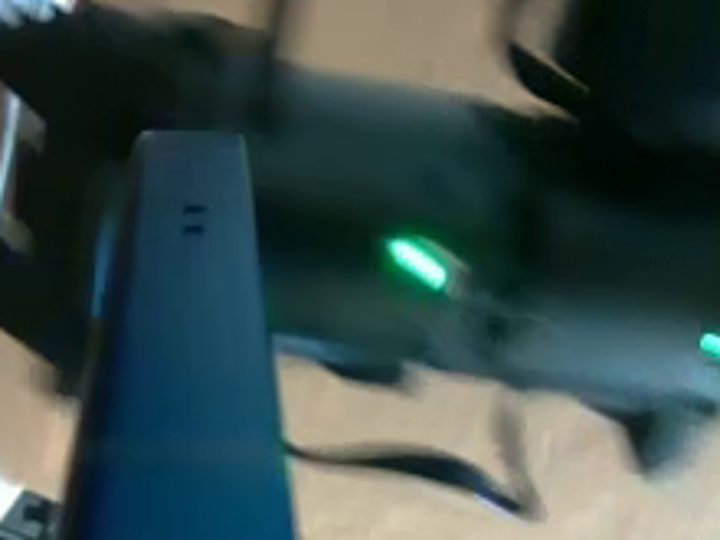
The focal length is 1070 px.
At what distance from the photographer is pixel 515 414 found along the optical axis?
0.92 meters

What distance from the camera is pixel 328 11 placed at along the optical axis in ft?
2.86

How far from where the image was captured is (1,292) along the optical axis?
199mm

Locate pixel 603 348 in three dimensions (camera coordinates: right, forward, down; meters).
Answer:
(0.045, 0.213, 0.015)

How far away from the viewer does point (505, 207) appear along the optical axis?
0.20 m

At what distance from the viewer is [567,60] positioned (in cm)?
20.6

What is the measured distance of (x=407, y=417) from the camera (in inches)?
36.36

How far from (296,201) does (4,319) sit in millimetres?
61

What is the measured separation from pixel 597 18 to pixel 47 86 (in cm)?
10.0

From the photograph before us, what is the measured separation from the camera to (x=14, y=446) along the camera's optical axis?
2.616 feet

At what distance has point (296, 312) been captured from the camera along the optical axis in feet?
0.68

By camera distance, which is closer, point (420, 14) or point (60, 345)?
point (60, 345)

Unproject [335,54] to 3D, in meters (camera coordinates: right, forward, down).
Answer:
(-0.023, 0.878, -0.173)

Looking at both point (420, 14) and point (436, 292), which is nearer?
point (436, 292)

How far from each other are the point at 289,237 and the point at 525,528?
786mm

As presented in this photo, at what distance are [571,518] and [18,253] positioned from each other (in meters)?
0.80

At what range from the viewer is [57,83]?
0.642 feet

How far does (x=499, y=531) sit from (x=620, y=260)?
2.528ft

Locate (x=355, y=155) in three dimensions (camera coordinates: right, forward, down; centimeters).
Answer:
(-0.2, 19.9, -2.1)

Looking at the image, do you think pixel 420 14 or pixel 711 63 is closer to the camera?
pixel 711 63

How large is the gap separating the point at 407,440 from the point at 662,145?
0.74 m
